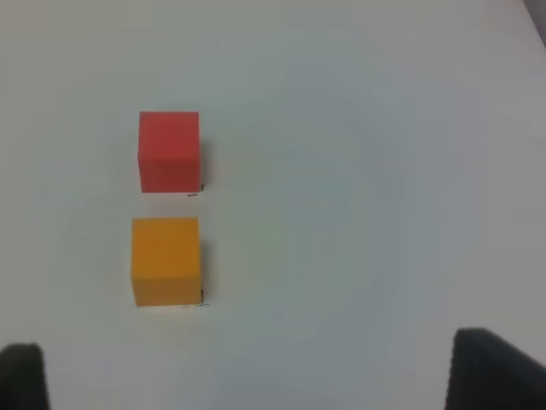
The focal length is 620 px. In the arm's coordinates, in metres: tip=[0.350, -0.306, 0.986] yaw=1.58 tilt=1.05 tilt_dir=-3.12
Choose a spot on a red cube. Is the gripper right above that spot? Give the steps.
Red cube: pixel (167, 152)
Where the gripper would land: below the picture
Offset right in the picture ≈ -0.033 m
Offset up in the picture ≈ 0.230 m
Picture right, in the arm's axes = (cos(yaw), sin(yaw)) = (cos(1.58), sin(1.58)) = (-0.009, 1.000)
Picture up, in the arm's axes = (-sin(yaw), cos(yaw)) = (-1.000, -0.009)
Move = offset right × picture right + offset up × picture up = -0.033 × (-0.009, 1.000) + 0.230 × (-1.000, -0.009) = (-0.230, -0.035) m
New position = tip + move = (0.350, -0.306) + (-0.230, -0.035) = (0.120, -0.341) m
Length of the move = √((-0.230)² + (-0.035)²) = 0.233 m
Lined up (within 0.02 m)? 0.233 ≥ 0.02, so no
